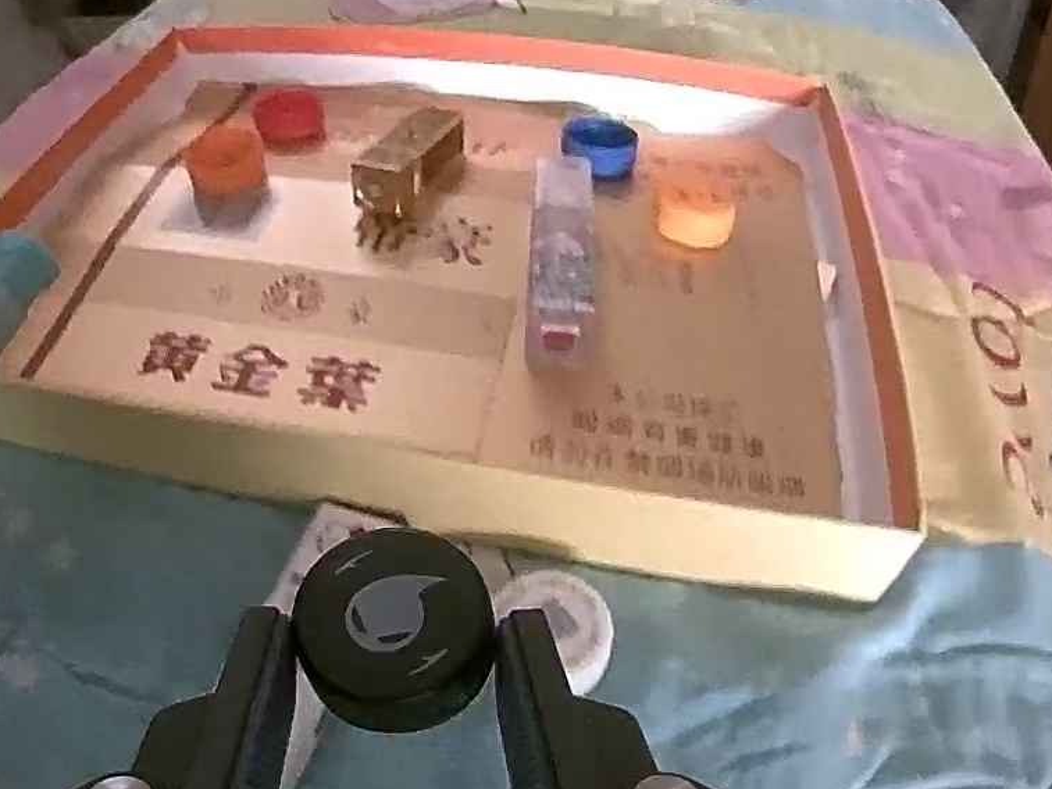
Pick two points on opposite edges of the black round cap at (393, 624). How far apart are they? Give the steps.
True span ≈ 3.0 cm
Edge pixels: (370, 532), (419, 729)
Span in pixels = √((419 - 370)² + (729 - 532)²) = 203 px
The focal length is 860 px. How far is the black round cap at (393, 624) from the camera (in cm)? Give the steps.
Distance = focal length · true span / span in pixels = 860 · 3.0 / 203 = 12.7 cm
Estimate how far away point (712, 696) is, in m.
0.178
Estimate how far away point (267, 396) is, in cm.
25.1
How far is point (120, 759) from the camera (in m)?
0.180
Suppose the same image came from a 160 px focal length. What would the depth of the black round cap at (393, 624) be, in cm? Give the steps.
Distance = focal length · true span / span in pixels = 160 · 3.0 / 203 = 2.4 cm
